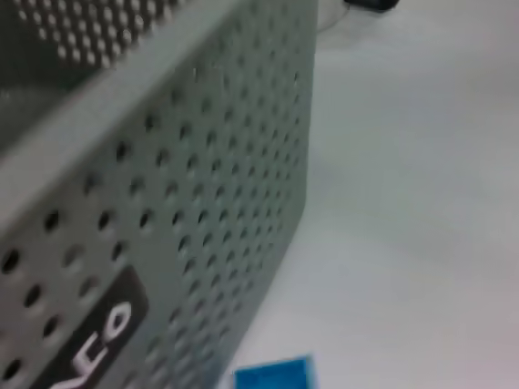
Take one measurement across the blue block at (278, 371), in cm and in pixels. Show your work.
Physical span ≈ 3.3 cm
Edges: (234, 371), (314, 371)
Apparent span = 314 − 234 = 80 px
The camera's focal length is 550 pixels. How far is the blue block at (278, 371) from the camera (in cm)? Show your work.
Distance from the camera = focal length × physical span ÷ apparent span = 550 × 3.3 ÷ 80 = 22.7 cm
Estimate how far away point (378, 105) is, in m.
0.354
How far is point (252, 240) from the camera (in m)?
0.203
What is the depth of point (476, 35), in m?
0.406
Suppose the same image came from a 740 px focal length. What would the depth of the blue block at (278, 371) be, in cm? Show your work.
Distance from the camera = focal length × physical span ÷ apparent span = 740 × 3.3 ÷ 80 = 30.5 cm
